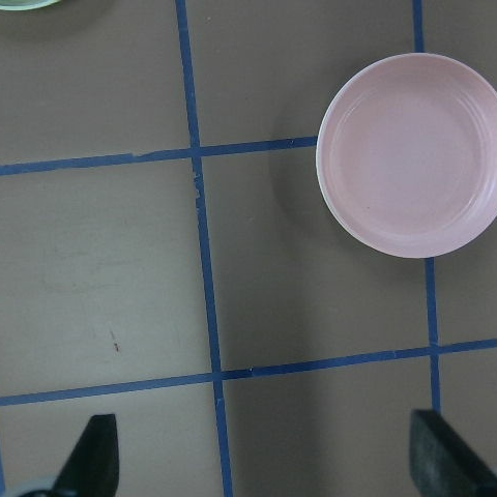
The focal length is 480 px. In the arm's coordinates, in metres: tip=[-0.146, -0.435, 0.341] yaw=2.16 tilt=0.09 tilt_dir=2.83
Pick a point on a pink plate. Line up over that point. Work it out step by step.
Pink plate: pixel (417, 152)
Spot straight below the gripper: (214, 285)
Offset right in the picture ≈ 0.216 m
Offset up in the picture ≈ 0.137 m
Picture right, in the arm's axes = (cos(yaw), sin(yaw)) = (cos(2.16), sin(2.16)) = (-0.556, 0.831)
Picture up, in the arm's axes = (-sin(yaw), cos(yaw)) = (-0.831, -0.556)
Move = offset right · picture right + offset up · picture up = 0.216 · (-0.556, 0.831) + 0.137 · (-0.831, -0.556) = (-0.234, 0.103) m
New position = tip + move = (-0.146, -0.435) + (-0.234, 0.103) = (-0.380, -0.332) m
Distance to move = √((-0.234)² + 0.103²) = 0.256 m
Already lined up (within 0.02 m)? 0.256 ≥ 0.02, so no
